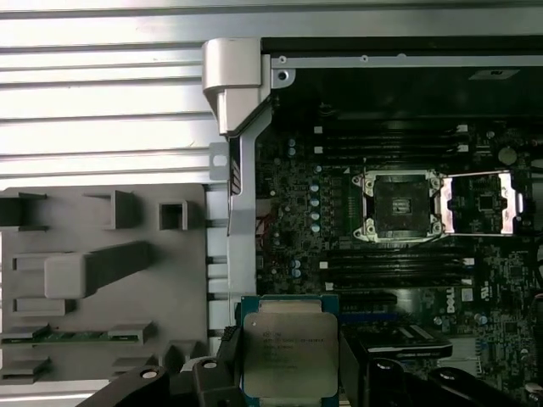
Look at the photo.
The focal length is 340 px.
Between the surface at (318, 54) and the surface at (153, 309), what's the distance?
About 29.8 centimeters.
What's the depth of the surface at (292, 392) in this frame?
About 15.1 centimeters.
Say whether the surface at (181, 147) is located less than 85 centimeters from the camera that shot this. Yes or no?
Yes.
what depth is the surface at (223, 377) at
About 10.1 centimeters.
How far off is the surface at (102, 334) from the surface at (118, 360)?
About 3.2 centimeters.
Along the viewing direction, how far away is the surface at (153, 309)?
About 35.8 centimeters.
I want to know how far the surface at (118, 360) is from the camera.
About 34.7 centimeters.
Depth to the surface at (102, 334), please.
About 34.7 centimeters.
